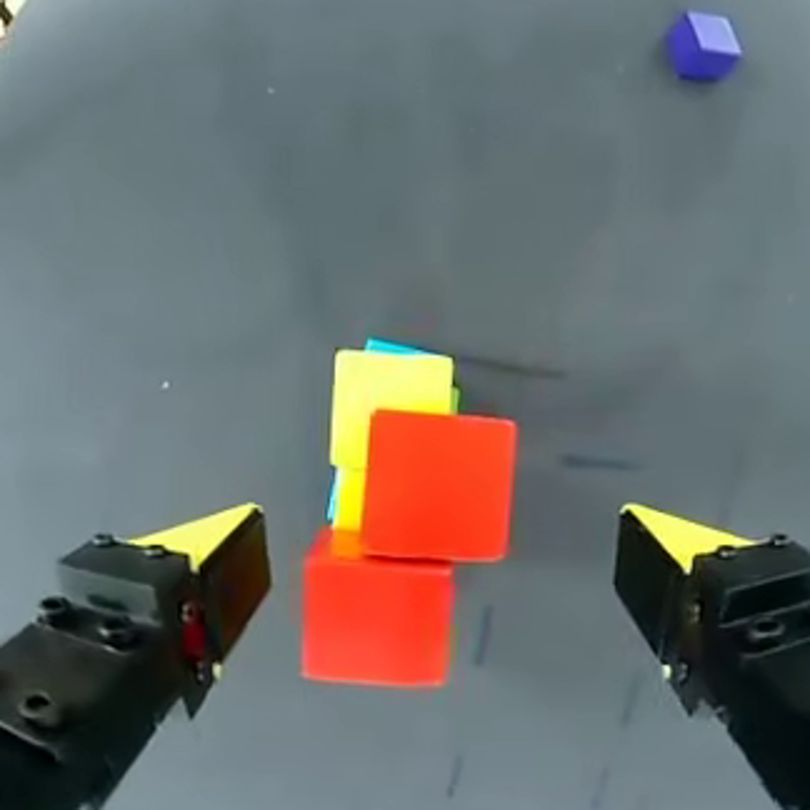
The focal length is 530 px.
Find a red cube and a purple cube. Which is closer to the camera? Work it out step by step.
Red cube: at (441, 471), depth ≈ 10.4 cm
Purple cube: at (703, 43), depth ≈ 23.7 cm
Depths: 10.4 < 23.7
Closer to the camera: red cube
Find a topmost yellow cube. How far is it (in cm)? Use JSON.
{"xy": [371, 381], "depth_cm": 13.4}
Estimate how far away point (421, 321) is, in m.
0.23
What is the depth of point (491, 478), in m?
0.10
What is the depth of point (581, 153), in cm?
24.7
